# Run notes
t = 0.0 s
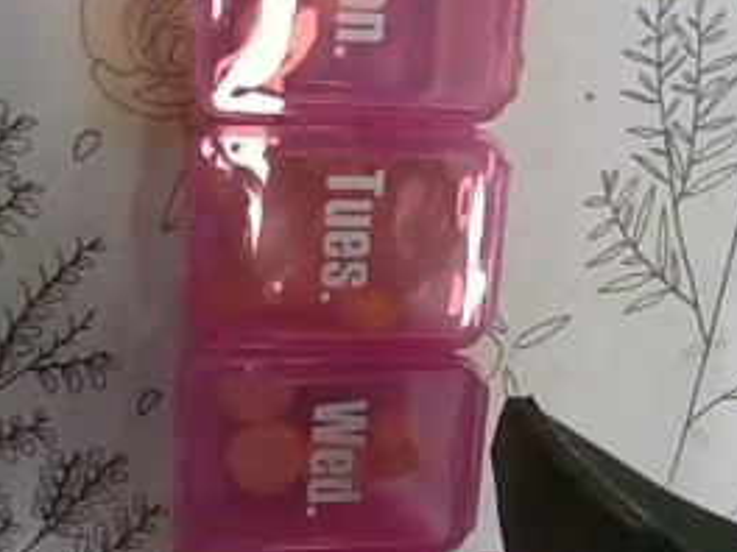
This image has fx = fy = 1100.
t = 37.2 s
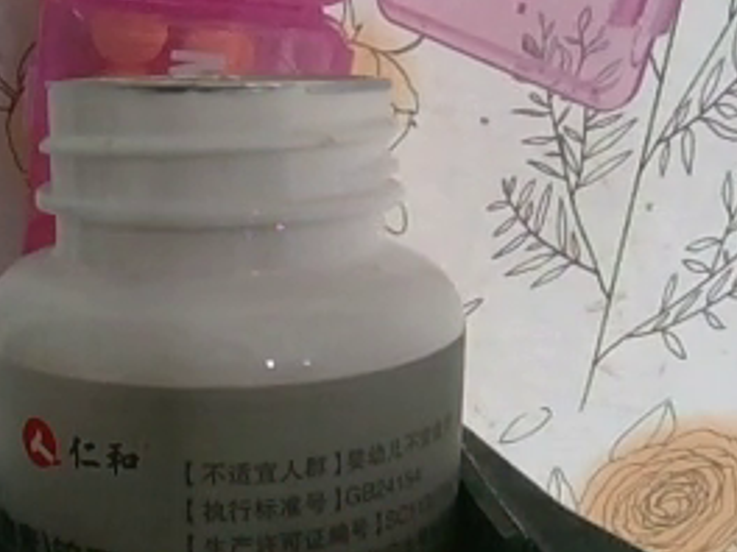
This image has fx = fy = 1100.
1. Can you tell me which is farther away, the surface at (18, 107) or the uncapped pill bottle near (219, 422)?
surface at (18, 107)
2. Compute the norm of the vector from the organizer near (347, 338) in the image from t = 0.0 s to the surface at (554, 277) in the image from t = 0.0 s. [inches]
1.7
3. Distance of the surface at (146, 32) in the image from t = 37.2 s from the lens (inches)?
5.1
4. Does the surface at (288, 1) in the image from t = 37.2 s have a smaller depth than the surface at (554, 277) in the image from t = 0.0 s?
Yes
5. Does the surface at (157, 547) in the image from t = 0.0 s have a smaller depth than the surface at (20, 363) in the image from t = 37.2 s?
No
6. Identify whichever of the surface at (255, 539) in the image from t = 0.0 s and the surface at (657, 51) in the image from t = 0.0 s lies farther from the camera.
surface at (657, 51) in the image from t = 0.0 s
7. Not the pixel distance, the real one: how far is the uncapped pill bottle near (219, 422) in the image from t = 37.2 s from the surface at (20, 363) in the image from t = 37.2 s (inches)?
0.8
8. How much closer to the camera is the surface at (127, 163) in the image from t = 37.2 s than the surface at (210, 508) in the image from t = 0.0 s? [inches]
1.6
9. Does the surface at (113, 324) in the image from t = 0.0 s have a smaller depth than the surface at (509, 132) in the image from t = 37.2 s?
Yes
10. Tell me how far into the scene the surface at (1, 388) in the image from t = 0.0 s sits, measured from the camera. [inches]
5.8
